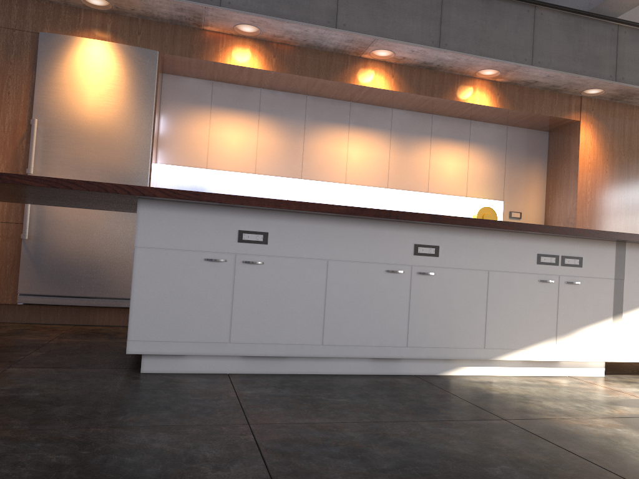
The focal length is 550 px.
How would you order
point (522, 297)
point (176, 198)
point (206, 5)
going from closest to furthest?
point (176, 198) → point (522, 297) → point (206, 5)

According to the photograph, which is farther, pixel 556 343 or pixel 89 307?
pixel 89 307

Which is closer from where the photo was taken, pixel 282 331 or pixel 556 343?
pixel 282 331

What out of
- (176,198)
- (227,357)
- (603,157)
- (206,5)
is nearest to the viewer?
(176,198)

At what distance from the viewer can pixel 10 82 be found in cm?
458

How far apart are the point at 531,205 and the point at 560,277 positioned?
3.23 meters

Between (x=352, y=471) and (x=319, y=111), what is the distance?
4749mm

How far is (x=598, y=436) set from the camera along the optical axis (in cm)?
222

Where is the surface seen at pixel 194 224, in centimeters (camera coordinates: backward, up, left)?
(-294, 14, 79)

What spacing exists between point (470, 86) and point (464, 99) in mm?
157

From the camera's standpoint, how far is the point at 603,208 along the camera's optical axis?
622 cm

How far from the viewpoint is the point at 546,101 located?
19.8 ft

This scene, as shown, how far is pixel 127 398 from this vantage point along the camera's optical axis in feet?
7.72

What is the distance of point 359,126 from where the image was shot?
19.7 feet

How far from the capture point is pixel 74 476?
4.90 ft

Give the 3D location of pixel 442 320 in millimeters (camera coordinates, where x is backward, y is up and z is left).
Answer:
(-3332, -418, -602)

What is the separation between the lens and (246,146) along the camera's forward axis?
5.66 m

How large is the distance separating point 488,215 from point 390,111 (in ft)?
5.22

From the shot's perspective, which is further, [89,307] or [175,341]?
[89,307]

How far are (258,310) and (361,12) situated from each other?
318 centimetres

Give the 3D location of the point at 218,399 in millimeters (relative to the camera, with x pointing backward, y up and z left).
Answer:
(-2439, -653, 551)

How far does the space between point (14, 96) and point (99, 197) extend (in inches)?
94.6

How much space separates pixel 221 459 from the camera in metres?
1.69
